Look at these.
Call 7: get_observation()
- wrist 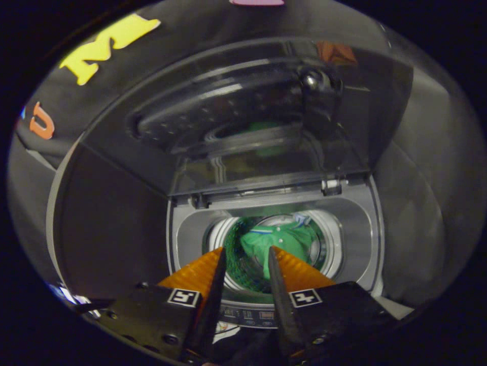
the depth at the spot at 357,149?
16.5 cm or so.
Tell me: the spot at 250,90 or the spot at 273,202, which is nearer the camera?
The spot at 250,90, by the look of it.
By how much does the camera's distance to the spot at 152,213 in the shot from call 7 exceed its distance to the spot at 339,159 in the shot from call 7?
My estimate is 11.8 cm.
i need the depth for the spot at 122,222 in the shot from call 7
Roughly 23.0 cm from the viewpoint.
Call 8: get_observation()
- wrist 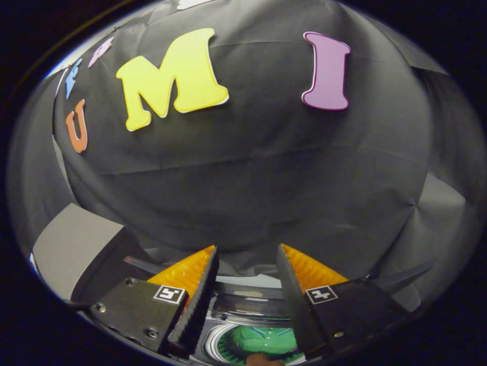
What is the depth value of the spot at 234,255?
About 81.7 cm from the camera.
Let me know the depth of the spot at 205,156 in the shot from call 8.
Approximately 47.4 cm.
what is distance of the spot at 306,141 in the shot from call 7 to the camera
Looks like 16.2 cm.
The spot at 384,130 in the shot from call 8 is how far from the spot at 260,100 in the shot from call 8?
That's roughly 35.3 cm.
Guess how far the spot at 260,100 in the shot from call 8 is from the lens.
Looks like 35.4 cm.
